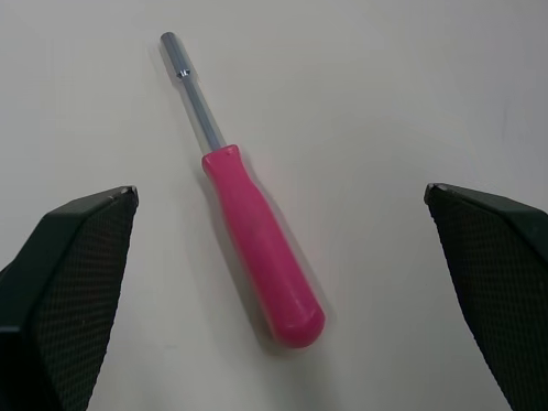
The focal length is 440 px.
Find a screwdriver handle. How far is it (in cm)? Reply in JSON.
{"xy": [293, 313], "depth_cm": 14.8}
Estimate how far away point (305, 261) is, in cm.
17.9
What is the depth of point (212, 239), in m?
0.189
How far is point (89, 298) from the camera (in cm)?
7.4
